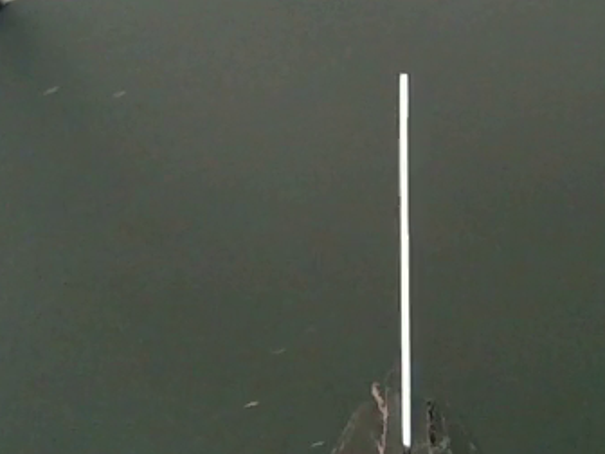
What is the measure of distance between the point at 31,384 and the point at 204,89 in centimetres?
27.1

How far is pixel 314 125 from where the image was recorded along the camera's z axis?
1.708 feet

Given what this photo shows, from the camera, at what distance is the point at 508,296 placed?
0.37m

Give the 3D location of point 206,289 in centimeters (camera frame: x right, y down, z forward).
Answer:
(-5.8, 3.8, 45.1)

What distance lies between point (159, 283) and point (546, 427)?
0.851 ft

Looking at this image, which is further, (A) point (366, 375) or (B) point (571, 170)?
(B) point (571, 170)

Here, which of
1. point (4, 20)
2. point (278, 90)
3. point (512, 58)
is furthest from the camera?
point (4, 20)

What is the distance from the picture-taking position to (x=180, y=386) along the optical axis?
41.0cm

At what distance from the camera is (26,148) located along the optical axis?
633 millimetres

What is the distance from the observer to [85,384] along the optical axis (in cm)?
43.5

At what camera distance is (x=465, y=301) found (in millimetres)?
377

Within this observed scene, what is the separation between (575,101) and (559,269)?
0.14 meters

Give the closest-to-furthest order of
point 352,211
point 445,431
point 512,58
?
point 445,431, point 352,211, point 512,58

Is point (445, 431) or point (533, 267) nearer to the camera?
point (445, 431)

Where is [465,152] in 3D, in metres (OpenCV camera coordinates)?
(0.106, -0.049, 0.449)

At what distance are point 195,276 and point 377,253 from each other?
120 mm

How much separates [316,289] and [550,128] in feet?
0.59

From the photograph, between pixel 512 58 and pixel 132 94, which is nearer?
pixel 512 58

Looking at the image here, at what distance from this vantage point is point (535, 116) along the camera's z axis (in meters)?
0.45

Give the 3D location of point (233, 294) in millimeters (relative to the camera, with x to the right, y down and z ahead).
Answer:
(-41, 41, 440)

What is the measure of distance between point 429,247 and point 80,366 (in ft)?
0.73

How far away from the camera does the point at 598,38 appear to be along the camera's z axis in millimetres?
476

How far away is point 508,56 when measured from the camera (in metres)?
0.50
